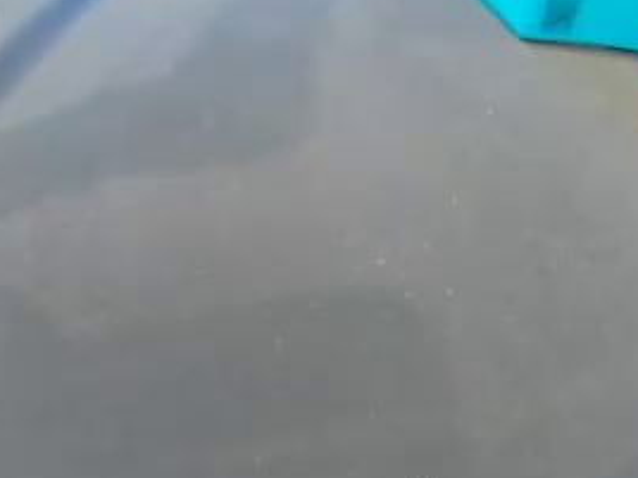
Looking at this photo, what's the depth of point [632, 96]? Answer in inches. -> Its depth is about 16.9 inches.
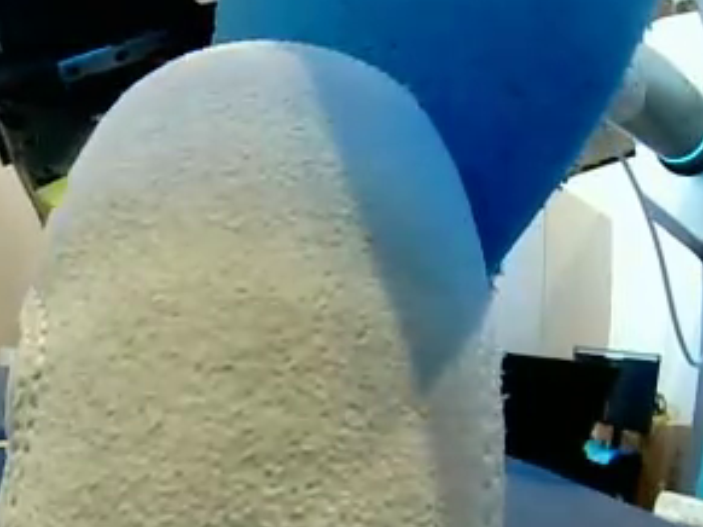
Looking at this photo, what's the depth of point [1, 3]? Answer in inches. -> Its depth is about 4.1 inches.
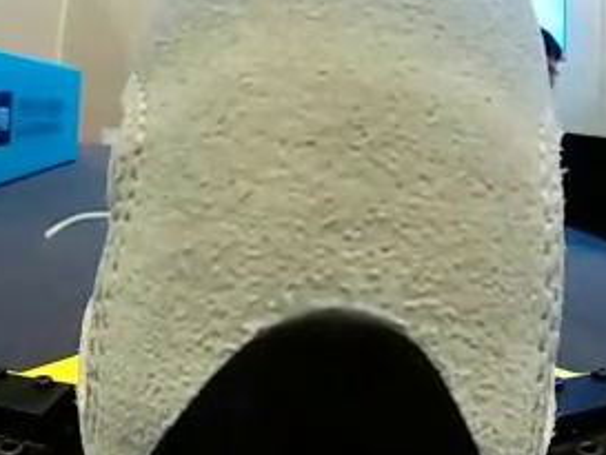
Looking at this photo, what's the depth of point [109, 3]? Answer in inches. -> Its depth is about 87.3 inches.
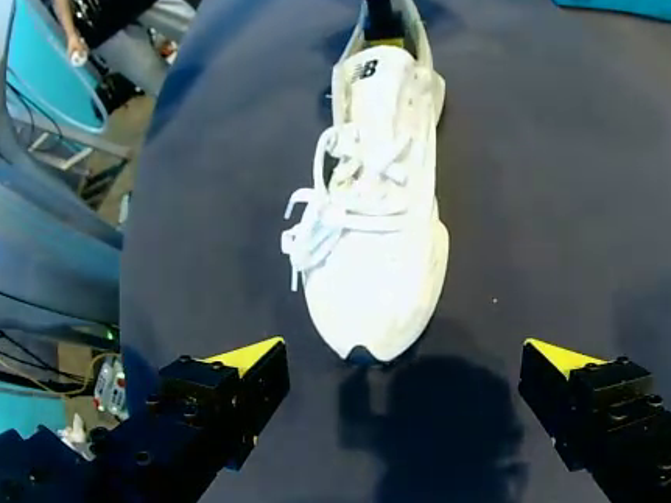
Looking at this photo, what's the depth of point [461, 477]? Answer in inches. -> Its depth is about 7.8 inches.
